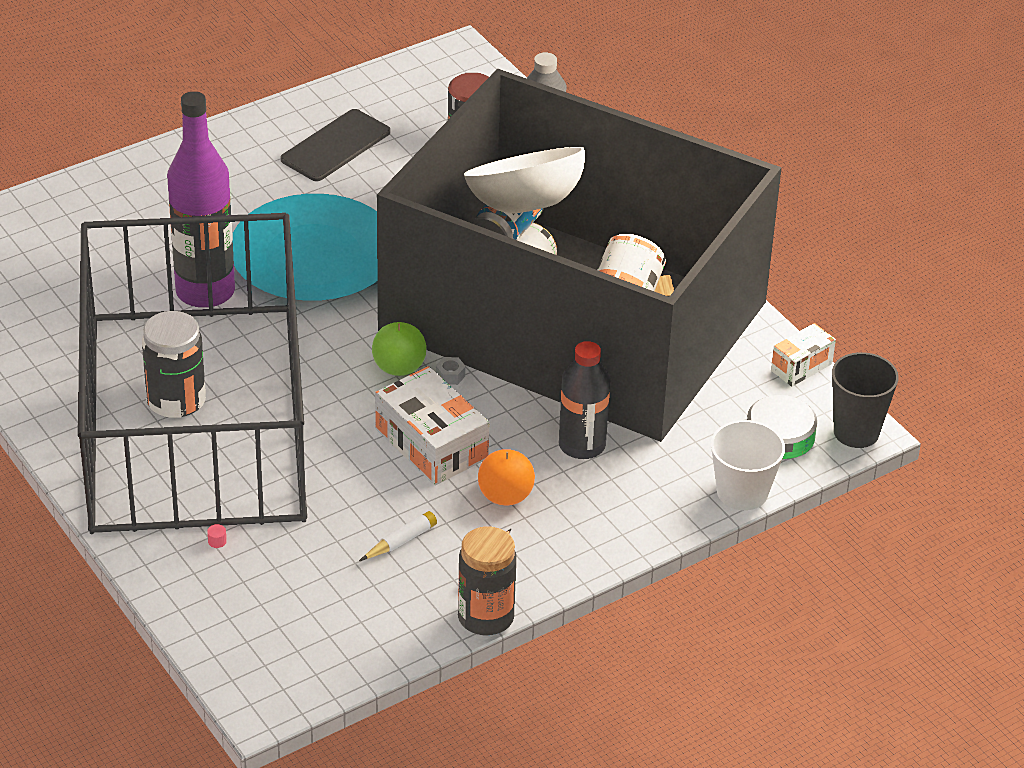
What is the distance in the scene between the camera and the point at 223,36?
547.8cm

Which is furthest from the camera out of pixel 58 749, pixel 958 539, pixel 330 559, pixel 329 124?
pixel 958 539

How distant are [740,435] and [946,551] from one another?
1290 mm

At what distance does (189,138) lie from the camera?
336.6 cm

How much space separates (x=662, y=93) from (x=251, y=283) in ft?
6.561

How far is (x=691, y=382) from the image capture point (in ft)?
11.105

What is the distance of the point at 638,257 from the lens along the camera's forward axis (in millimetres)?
3398

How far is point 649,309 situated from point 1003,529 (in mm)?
1477

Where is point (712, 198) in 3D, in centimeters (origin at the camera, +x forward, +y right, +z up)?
(347.9, 25.2, 23.3)

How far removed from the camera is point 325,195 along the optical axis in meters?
3.664

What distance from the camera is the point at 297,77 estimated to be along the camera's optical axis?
17.664 ft

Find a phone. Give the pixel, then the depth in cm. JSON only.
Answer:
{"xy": [335, 145], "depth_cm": 376.0}

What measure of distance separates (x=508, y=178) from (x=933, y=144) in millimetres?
2077

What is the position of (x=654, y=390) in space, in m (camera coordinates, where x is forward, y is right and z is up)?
(3.311, 0.170, -0.008)

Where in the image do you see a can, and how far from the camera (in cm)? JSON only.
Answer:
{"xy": [787, 422], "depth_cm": 333.9}

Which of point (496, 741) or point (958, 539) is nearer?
point (496, 741)

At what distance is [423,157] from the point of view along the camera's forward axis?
340.6cm

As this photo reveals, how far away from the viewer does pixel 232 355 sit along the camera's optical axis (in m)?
3.454
